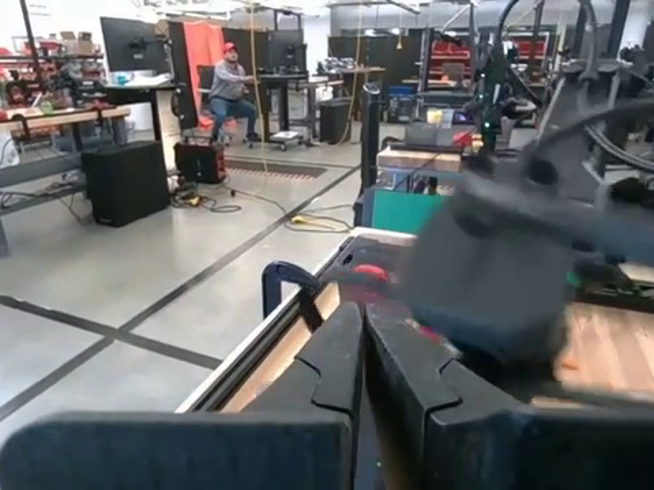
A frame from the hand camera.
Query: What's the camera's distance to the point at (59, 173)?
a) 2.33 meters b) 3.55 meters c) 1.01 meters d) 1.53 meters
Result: b)
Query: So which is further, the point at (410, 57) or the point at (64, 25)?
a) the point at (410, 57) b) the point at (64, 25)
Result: a)
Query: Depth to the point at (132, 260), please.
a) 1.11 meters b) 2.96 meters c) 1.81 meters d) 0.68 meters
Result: b)
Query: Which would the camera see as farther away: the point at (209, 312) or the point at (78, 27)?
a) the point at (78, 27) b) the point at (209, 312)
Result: a)
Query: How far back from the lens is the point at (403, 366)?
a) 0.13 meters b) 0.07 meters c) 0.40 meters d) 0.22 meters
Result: b)
